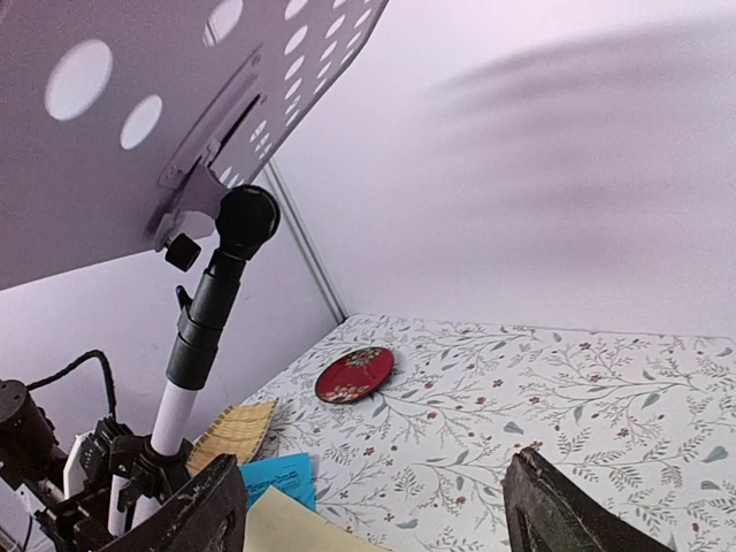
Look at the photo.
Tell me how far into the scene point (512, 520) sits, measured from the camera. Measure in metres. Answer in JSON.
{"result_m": 0.087}
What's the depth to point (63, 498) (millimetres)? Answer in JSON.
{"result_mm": 213}
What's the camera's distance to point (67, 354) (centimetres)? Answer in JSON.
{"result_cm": 61.8}
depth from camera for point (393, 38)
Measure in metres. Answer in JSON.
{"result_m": 0.515}
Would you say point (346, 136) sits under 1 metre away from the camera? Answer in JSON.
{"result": true}
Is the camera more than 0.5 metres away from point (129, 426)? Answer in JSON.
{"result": true}
